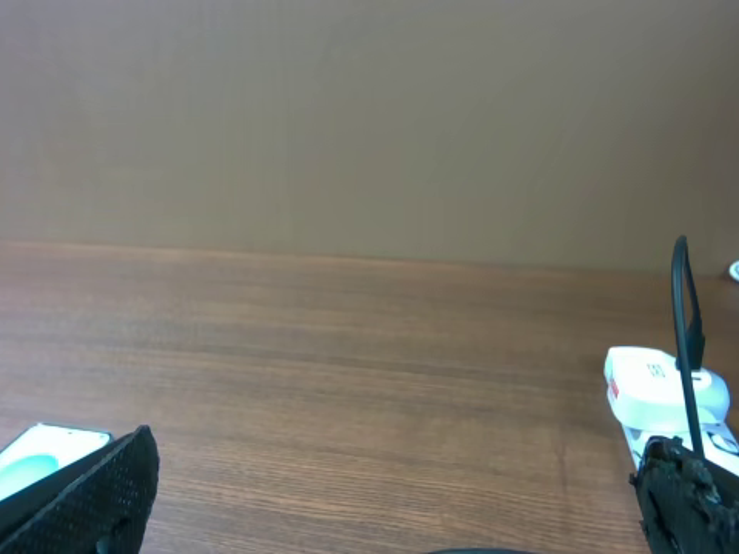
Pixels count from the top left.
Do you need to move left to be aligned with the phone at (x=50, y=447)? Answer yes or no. Yes
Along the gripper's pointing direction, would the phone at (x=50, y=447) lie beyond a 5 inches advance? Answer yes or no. Yes
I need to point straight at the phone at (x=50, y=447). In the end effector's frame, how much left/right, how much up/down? Left by 9.5 inches, down by 7.0 inches
